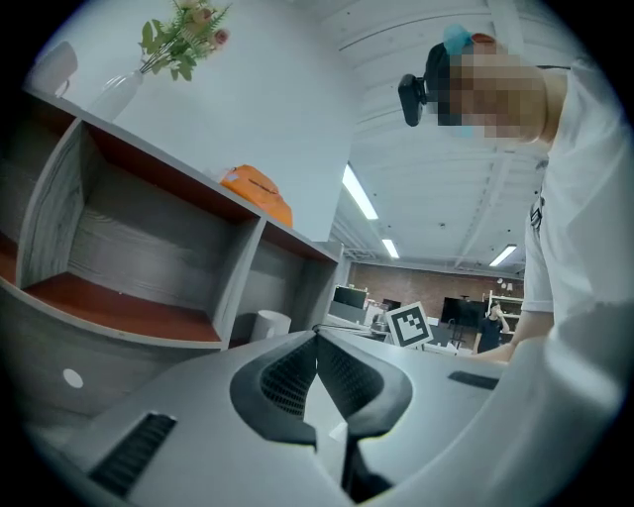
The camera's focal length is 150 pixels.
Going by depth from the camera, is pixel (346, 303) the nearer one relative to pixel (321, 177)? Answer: no
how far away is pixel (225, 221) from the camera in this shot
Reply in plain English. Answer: Pixel (225, 221) sits about 29.7 centimetres away.
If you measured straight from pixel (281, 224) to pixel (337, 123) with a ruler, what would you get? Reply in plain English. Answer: Somewhere around 73.7 centimetres.
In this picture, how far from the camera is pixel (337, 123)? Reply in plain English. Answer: 62.0 centimetres or so.
